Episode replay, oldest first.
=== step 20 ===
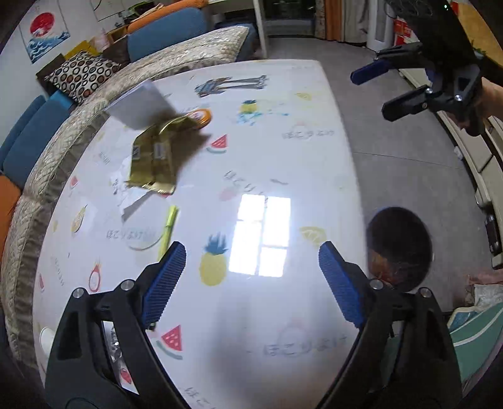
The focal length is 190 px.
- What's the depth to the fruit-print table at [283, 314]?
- Roughly 165 mm
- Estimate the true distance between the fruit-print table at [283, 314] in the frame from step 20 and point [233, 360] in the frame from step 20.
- Roughly 73 mm
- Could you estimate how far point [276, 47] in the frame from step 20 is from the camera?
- Roughly 1807 mm
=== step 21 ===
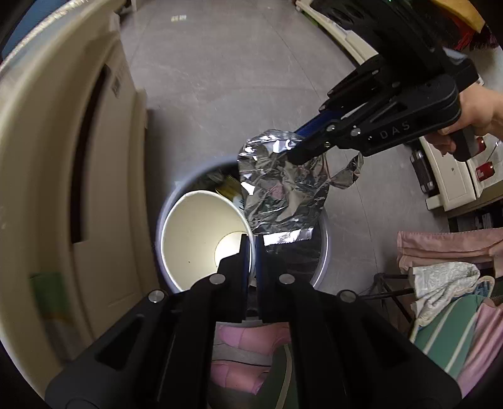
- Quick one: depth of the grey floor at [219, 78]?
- Roughly 640 mm
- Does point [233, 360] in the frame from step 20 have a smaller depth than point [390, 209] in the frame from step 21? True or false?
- True
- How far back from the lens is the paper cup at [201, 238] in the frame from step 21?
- Roughly 153 mm
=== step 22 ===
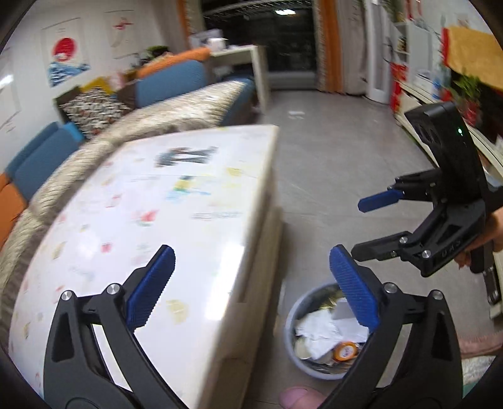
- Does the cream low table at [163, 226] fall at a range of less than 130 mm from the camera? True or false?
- False
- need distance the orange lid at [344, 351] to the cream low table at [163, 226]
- Roughly 509 mm
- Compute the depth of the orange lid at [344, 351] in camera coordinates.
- Roughly 326 mm
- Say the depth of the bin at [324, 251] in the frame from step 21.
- Roughly 263 mm
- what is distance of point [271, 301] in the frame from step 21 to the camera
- Roughly 70 mm
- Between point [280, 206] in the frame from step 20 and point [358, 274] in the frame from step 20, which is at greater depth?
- Point [280, 206] in the frame from step 20
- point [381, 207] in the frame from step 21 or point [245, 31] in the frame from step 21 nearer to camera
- Point [381, 207] in the frame from step 21
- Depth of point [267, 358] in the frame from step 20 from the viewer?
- Roughly 142 mm
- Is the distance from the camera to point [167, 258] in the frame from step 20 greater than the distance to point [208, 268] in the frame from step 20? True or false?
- False
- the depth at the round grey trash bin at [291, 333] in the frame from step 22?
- Roughly 334 mm
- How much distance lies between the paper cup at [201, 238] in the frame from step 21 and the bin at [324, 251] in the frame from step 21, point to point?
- Roughly 189 mm
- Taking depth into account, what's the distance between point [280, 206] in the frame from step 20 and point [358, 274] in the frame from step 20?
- Roughly 156 mm
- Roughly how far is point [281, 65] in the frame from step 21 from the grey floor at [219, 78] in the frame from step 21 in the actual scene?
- Roughly 309 mm
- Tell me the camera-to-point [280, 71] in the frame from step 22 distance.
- Roughly 2913 mm
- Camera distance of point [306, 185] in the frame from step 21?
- Roughly 160 mm
